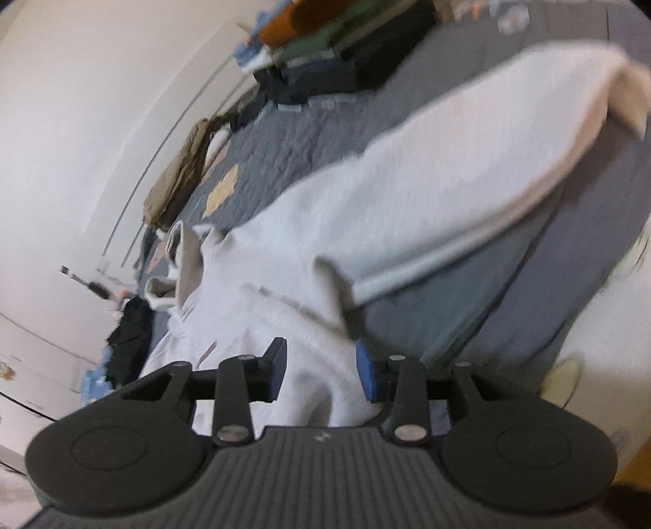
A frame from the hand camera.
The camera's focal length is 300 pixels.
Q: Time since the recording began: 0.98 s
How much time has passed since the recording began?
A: 0.98 s
Q: Let me know whether the brown garment at x=175, y=183 is farther from the camera than 79 centimeters. True or false?
A: True
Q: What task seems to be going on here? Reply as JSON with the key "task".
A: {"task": "handling or folding clothes on a bed"}
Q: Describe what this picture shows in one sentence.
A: A black two-fingered gripper faces a bed with a grey quilt, where a pale garment is spread out and other clothes lie folded or piled nearby.
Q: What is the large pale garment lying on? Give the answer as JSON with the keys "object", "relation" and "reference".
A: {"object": "pale garment", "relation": "on", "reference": "bed with a grey quilt"}
Q: Which has the lower depth value, the black garment at x=130, y=334 or point x=477, y=315?
A: Point x=477, y=315
